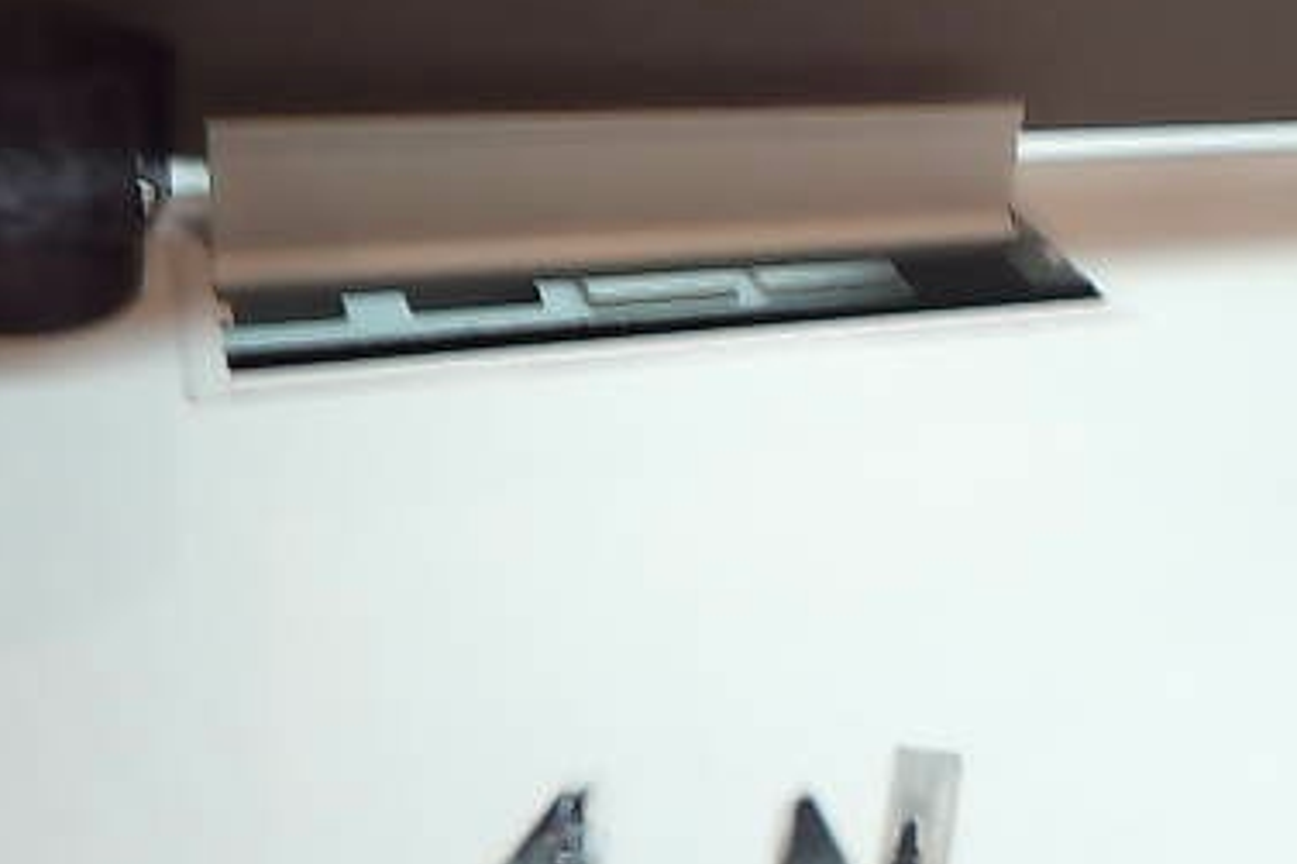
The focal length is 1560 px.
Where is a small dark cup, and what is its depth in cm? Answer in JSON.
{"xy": [29, 166], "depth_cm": 53.8}
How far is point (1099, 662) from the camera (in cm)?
49.5
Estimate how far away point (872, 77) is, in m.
0.756
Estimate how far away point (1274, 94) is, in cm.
87.1
